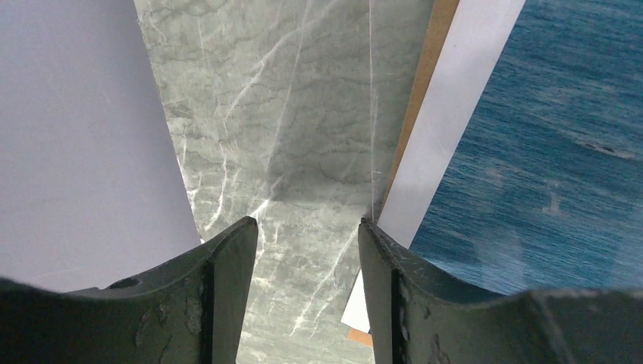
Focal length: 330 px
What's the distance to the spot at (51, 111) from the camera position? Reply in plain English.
Looks like 0.128 meters.
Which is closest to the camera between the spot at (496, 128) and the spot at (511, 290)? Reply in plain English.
The spot at (496, 128), by the look of it.
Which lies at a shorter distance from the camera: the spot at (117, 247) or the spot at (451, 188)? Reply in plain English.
The spot at (451, 188), it seems.
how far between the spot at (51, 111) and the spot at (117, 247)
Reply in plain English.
roughly 0.072 meters
